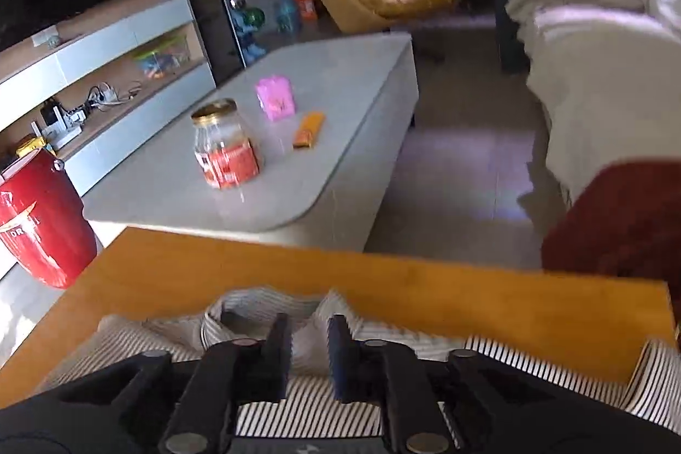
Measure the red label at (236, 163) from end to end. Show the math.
Real size ≈ 9.8 cm
Edge pixels: (204, 174), (256, 157)
Size in the image = √((256 − 204)² + (174 − 157)²) = 55 px
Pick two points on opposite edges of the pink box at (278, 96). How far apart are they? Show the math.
Real size ≈ 7.7 cm
Edge pixels: (259, 101), (292, 93)
Size in the image = √((292 − 259)² + (101 − 93)²) = 34 px
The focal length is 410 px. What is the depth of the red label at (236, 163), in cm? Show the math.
Depth = focal length × real size / size in the image = 410 × 9.8 / 55 = 73.1 cm
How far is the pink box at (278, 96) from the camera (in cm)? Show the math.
Depth = focal length × real size / size in the image = 410 × 7.7 / 34 = 92.9 cm
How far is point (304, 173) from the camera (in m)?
0.71
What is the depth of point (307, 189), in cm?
66.6
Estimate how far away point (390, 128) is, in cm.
105.1
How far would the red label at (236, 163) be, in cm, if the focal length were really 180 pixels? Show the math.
Depth = focal length × real size / size in the image = 180 × 9.8 / 55 = 32.1 cm
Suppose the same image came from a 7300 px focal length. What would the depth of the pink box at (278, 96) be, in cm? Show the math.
Depth = focal length × real size / size in the image = 7300 × 7.7 / 34 = 1653.2 cm
